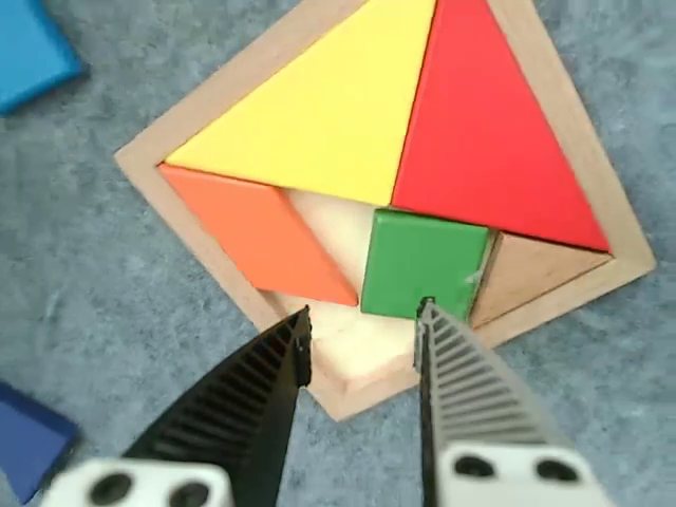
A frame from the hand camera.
1. Identify whichever of the point at [89, 298] and the point at [472, 270] lies farther from the camera.
The point at [89, 298].
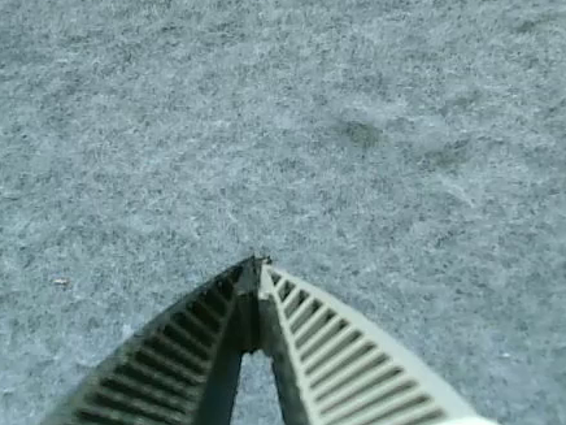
2. Identify whichever of the point at [3, 200] and the point at [396, 194] lies farther from the camera.
The point at [3, 200].
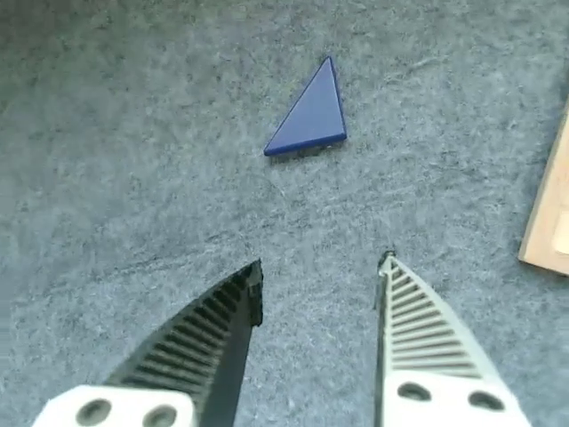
3. Identify whichever of the point at [522, 45] and the point at [90, 152] lies farther from the camera.
The point at [90, 152].
